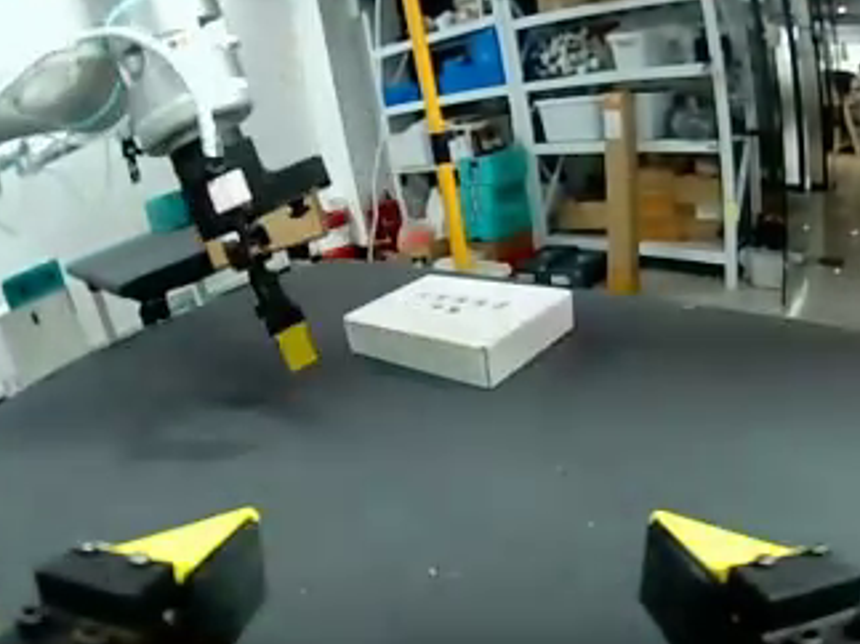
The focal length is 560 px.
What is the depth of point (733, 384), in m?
0.423
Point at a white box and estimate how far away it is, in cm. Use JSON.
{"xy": [451, 328], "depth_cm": 52.5}
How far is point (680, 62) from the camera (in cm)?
246.0
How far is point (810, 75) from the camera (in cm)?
353.9
